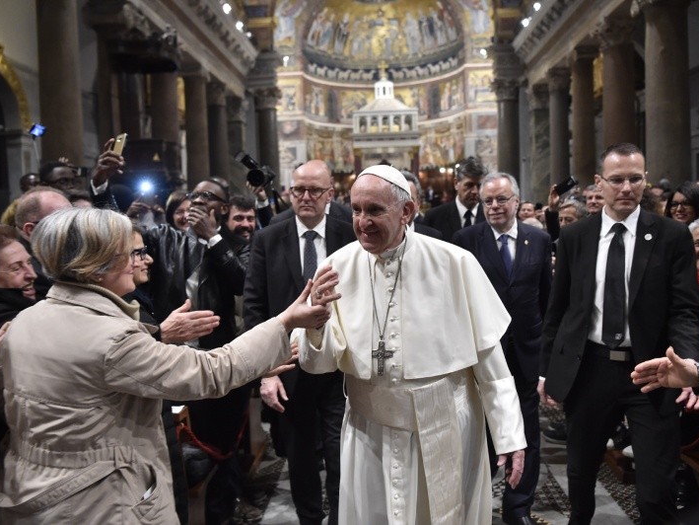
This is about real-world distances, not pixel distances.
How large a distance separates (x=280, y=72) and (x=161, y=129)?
934 inches

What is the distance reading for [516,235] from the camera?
4.73 meters

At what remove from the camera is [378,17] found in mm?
39669

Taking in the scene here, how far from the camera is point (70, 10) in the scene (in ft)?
32.4

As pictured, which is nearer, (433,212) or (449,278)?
(449,278)

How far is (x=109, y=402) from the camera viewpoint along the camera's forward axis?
2335 mm

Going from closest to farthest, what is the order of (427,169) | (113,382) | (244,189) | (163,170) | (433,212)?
1. (113,382)
2. (433,212)
3. (163,170)
4. (244,189)
5. (427,169)

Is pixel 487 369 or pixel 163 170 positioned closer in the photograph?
pixel 487 369

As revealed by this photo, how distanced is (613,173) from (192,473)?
2930mm

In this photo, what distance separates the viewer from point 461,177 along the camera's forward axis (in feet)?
19.0

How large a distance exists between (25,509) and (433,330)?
1.65 m

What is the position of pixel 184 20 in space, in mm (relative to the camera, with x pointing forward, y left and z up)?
(16978, 4024, 5918)

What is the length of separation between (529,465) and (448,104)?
36239mm

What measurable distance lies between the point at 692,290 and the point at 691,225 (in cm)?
132

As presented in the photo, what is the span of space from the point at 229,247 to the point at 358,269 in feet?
5.35

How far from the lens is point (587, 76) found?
17.1 metres

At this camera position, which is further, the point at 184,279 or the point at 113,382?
the point at 184,279

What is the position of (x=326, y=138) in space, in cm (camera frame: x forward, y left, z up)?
(4015, 131, 717)

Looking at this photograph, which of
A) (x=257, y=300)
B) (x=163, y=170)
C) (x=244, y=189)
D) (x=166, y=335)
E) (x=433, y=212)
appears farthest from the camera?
(x=244, y=189)

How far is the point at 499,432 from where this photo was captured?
2.91m

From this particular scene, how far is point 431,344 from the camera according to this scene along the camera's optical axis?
2.93m

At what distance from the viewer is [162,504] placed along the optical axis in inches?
95.7

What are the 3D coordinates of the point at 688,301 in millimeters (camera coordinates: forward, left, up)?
(3419, -1686, -194)
